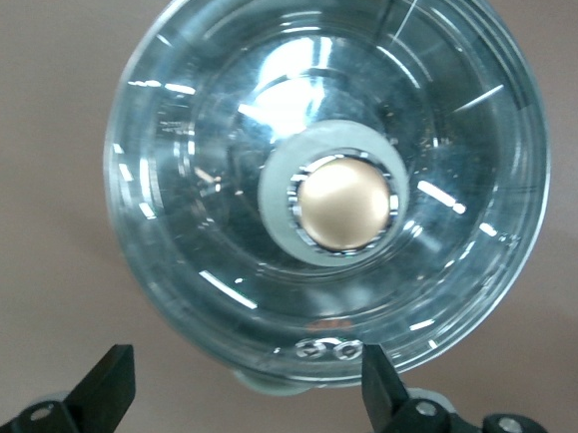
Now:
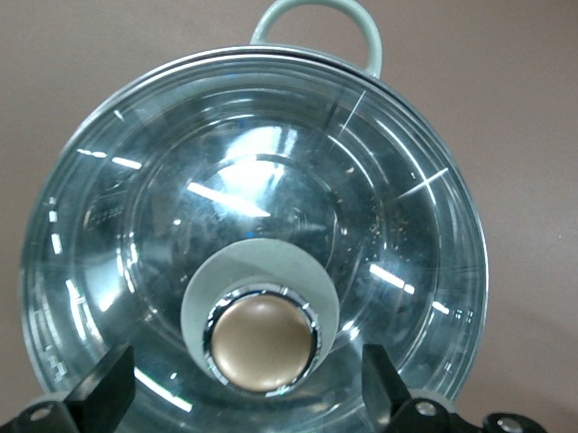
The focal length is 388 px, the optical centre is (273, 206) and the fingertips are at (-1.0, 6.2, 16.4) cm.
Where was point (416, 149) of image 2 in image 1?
[485, 48]
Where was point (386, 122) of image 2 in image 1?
[451, 15]
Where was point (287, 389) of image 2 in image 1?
[371, 247]
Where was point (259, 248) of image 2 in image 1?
[330, 127]
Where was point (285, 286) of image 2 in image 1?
[361, 152]
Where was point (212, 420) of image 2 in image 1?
[277, 313]
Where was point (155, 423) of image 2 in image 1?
[226, 316]
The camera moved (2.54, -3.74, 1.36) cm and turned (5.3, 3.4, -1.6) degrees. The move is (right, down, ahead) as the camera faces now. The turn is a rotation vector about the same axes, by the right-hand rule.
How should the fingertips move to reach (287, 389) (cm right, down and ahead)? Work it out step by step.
Match in image 1: (371, 247)
Lens distortion: small
With the camera's turn undone = (371, 247) rotated by (-5.3, -3.4, 1.6) degrees = (346, 285)
Parallax in y = 285 - 389 = -104 px
Pixels from centre = 285 - 206 = 79 px
Depth = (focal length × move down - pixels from centre × move ahead) / parallax = (388 × (-3.74) - 79 × 1.36) / (-104) = (-1451.12 - 107.44) / (-104) = -1558.56 / (-104) = 15.0 cm
Right of the camera = (x - centre x) × depth / focal length = (287 - 273) × 15.0 / 388 = 0.5 cm
Down from the camera = (y - centre y) × depth / focal length = (389 - 206) × 15.0 / 388 = 7.1 cm
From the fingertips = (right, down, depth) - fingertips = (0.5, 7.1, 15.0) - (-1.0, 6.2, 16.4) = (1.5, 0.9, -1.4) cm
Between the fingers? yes
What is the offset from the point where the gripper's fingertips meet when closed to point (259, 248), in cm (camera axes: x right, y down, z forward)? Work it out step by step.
Match in image 1: (330, 127)
Lens distortion: small
With the camera's turn undone = (330, 127) rotated by (-5.3, -3.4, 1.6) degrees = (308, 165)
Parallax in y = 165 - 248 = -83 px
Pixels from centre = 165 - 206 = -41 px
Depth = (focal length × move down - pixels from centre × move ahead) / parallax = (388 × (-3.74) - (-41) × 1.36) / (-83) = (-1451.12 - (-55.76)) / (-83) = -1395.36 / (-83) = 16.8 cm
Right of the camera = (x - centre x) × depth / focal length = (259 - 273) × 16.8 / 388 = -0.6 cm
Down from the camera = (y - centre y) × depth / focal length = (248 - 206) × 16.8 / 388 = 1.8 cm
From the fingertips = (right, down, depth) - fingertips = (-0.6, 1.8, 16.8) - (-1.0, 6.2, 16.4) = (0.4, -4.4, 0.4) cm
Between the fingers? no
